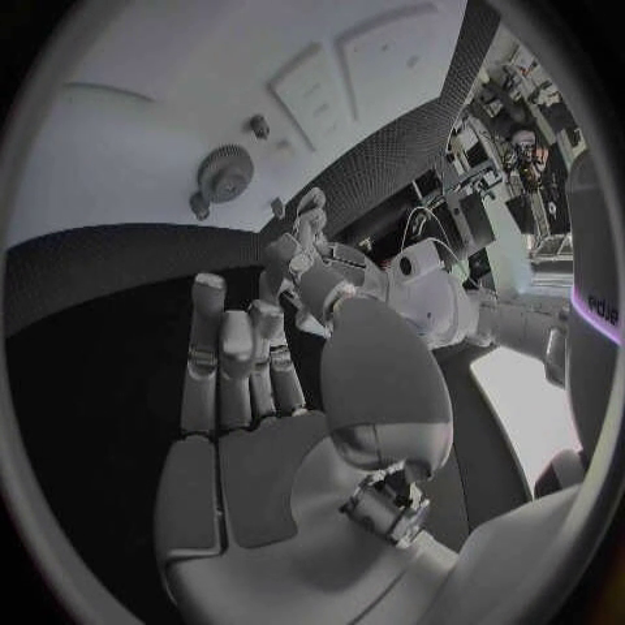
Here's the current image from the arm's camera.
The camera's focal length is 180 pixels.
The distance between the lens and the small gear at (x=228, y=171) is 138 mm.
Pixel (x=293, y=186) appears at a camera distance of 255 mm.
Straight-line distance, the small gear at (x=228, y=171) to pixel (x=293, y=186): 139 mm.
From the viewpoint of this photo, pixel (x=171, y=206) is 142 mm away.
